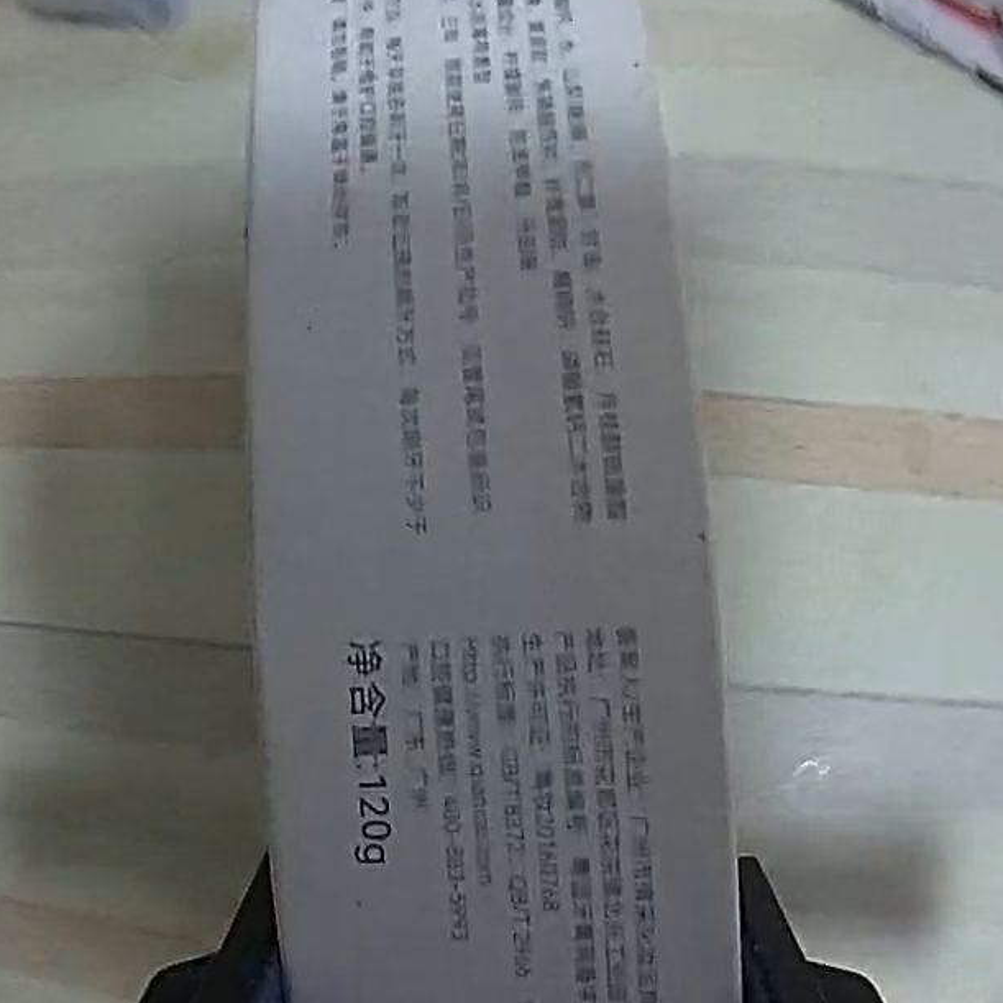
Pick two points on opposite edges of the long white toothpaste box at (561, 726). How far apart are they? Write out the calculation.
Actual size ≈ 4.3 cm
Edges: (265, 748), (724, 715)
Apparent size = sqrt((724 - 265)^2 + (748 - 715)^2) = 460 px
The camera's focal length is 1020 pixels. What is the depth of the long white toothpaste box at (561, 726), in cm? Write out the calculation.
Distance from the camera = focal length * actual size / apparent size = 1020 * 4.3 / 460 = 9.5 cm
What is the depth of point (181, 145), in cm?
21.6
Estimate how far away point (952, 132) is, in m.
0.19
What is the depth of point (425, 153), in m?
0.09
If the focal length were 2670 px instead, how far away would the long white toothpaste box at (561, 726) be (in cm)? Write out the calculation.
Distance from the camera = focal length * actual size / apparent size = 2670 * 4.3 / 460 = 25.0 cm
